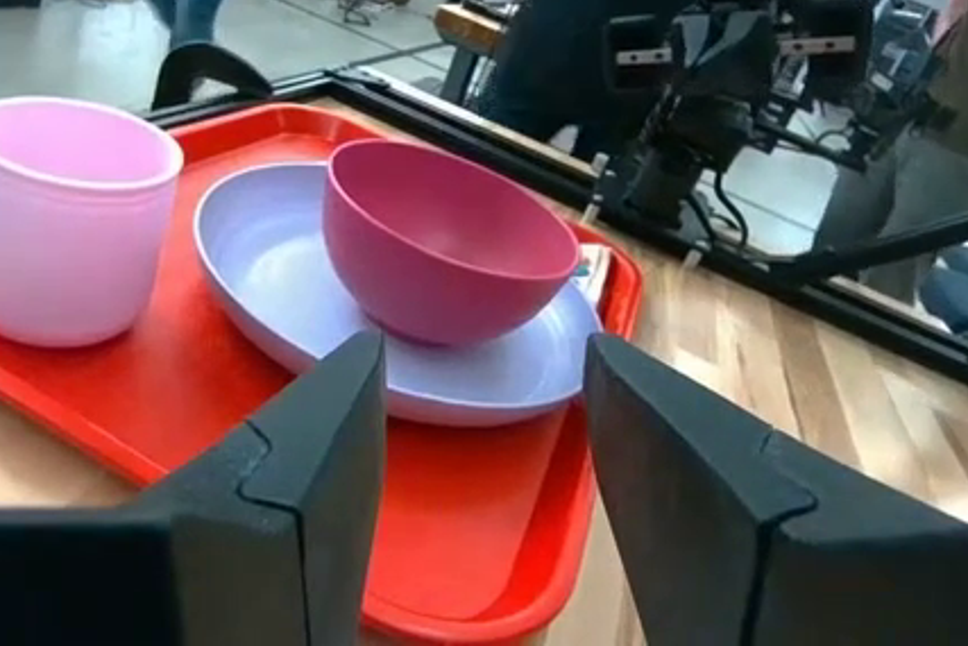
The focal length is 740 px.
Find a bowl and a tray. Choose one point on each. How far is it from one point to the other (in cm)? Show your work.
Bowl: pixel (465, 282), depth ≈ 34.7 cm
Tray: pixel (139, 397), depth ≈ 31.9 cm
Gap in the image plane ≈ 15.1 cm
Depth gap = 34.7 - 31.9 = 2.8 cm
Total distance = sqrt(gap in the image plane^2 + depth gap^2) = sqrt(15.1^2 + 2.8^2) = 15.4 cm
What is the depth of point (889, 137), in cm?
171.8
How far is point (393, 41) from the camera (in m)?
4.88
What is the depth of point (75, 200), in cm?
28.2
